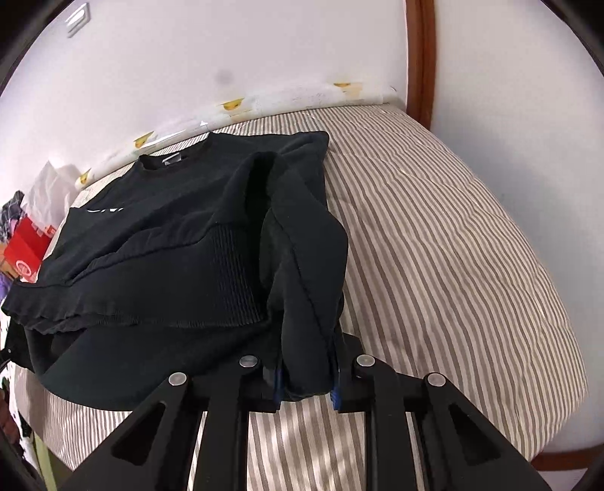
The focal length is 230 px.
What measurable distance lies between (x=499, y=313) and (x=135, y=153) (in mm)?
770

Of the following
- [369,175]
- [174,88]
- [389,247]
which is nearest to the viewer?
[389,247]

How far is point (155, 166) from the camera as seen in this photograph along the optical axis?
371 mm

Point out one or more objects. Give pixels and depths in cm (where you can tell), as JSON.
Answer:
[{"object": "white wall", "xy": [264, 49]}, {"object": "neckline", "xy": [170, 160], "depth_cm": 37.3}]

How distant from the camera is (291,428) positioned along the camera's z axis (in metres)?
0.126

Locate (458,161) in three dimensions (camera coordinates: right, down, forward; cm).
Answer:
(25.4, -15.8, 30.3)

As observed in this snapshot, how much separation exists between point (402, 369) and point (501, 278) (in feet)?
0.474

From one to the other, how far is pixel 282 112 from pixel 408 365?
531mm

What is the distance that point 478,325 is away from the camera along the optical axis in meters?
0.155

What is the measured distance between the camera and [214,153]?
0.345 meters

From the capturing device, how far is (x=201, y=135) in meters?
0.459

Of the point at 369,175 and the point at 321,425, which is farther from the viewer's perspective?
the point at 369,175

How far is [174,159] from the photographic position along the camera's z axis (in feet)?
1.220

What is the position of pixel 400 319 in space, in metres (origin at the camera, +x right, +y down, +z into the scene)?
(0.077, 0.051, 0.172)

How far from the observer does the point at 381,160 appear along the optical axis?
314 mm

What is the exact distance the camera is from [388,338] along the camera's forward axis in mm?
164

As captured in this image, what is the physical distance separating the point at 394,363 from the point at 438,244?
0.131 m

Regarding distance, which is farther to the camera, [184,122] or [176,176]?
[184,122]
